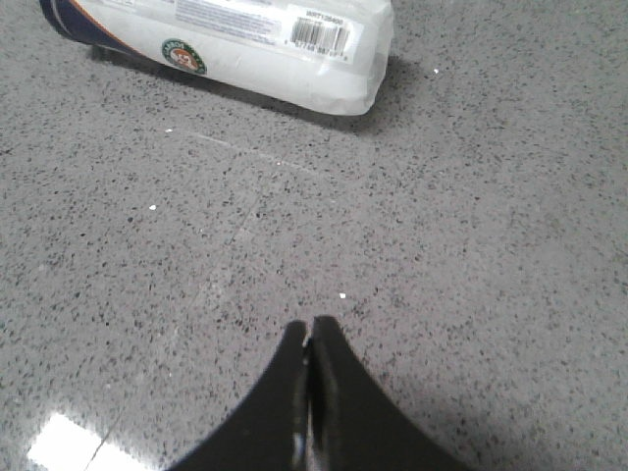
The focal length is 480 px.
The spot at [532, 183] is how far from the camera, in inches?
11.6 inches
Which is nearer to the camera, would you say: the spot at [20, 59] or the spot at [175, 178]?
The spot at [175, 178]
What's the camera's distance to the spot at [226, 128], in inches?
12.6 inches
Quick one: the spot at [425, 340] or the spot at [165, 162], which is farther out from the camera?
The spot at [165, 162]
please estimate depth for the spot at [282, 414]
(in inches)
2.9 inches
